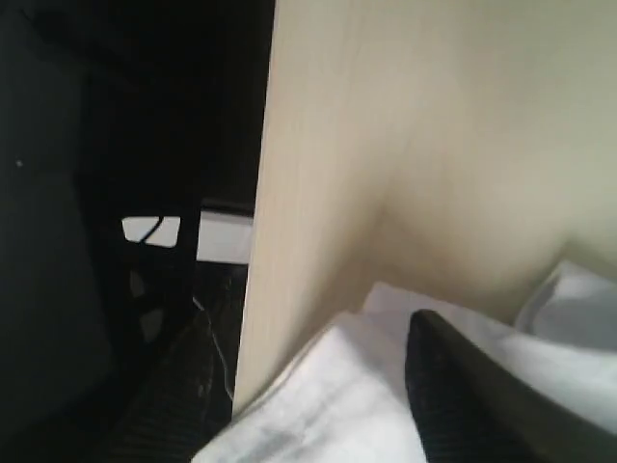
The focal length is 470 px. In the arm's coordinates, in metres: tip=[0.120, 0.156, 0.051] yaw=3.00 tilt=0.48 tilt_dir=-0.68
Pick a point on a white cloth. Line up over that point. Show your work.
White cloth: pixel (335, 407)
Going straight down, the gripper lands at: (373, 291)
Gap right in the image ≈ -0.013 m
Gap up in the image ≈ -0.046 m
Image right, in the arm's axes = (cos(yaw), sin(yaw)) = (cos(3.00), sin(3.00)) = (-0.990, 0.141)
Image up, in the arm's axes = (-sin(yaw), cos(yaw)) = (-0.141, -0.990)
Move = gap right × image right + gap up × image up = -0.013 × (-0.990, 0.141) + (-0.046) × (-0.141, -0.990) = (0.019, 0.044) m
Target = tip + move = (0.120, 0.156) + (0.019, 0.044) = (0.139, 0.200) m
Distance to move = √(0.019² + 0.044²) = 0.048 m
Already lined up (within 0.02 m)? 0.048 ≥ 0.02, so no
